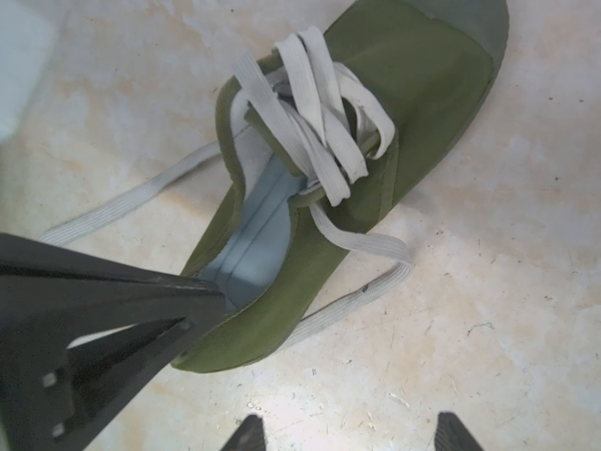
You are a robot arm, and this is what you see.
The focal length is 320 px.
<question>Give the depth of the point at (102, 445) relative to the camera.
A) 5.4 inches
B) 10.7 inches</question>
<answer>B</answer>
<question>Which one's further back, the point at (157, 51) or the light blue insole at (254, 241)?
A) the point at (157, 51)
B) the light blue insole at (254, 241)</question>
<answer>A</answer>
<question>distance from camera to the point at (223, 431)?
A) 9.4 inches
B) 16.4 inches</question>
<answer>A</answer>
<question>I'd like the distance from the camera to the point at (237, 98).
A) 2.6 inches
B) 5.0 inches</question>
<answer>B</answer>
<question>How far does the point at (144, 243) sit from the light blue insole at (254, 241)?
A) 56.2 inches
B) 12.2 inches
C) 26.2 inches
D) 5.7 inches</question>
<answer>D</answer>
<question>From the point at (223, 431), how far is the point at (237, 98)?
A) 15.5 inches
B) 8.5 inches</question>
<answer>B</answer>
